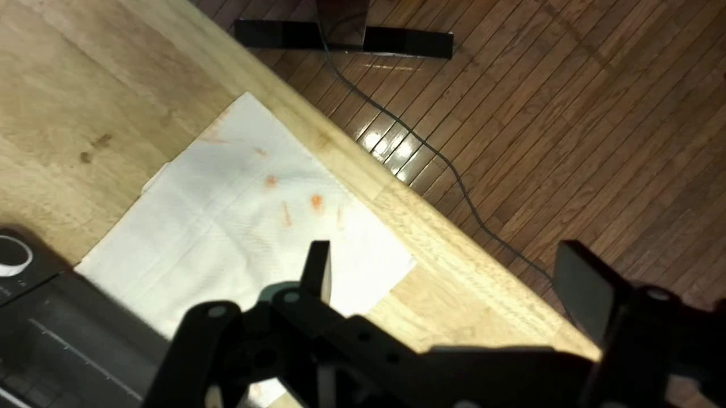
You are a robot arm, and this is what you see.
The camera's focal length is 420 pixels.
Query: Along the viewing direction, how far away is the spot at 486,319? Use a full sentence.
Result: The spot at 486,319 has a depth from the camera of 0.510 m.
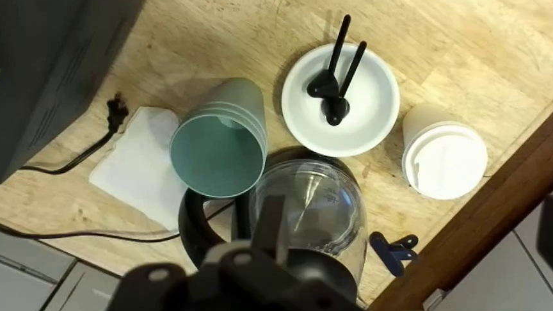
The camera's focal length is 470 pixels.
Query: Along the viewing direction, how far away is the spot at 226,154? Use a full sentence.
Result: The spot at 226,154 has a depth from the camera of 0.494 m.
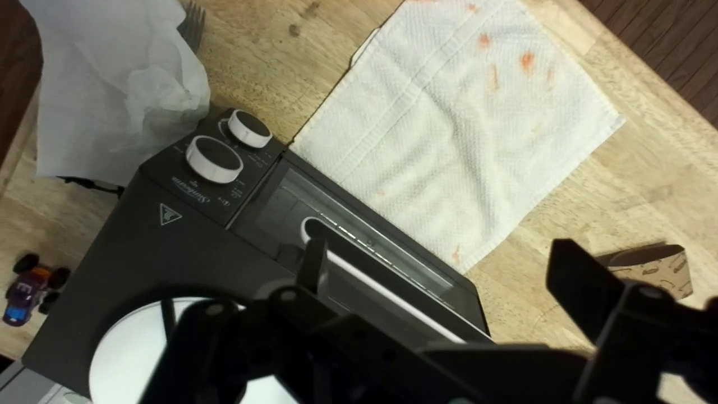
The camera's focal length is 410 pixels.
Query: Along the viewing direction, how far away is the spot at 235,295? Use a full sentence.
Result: The spot at 235,295 has a depth from the camera of 0.305 m.
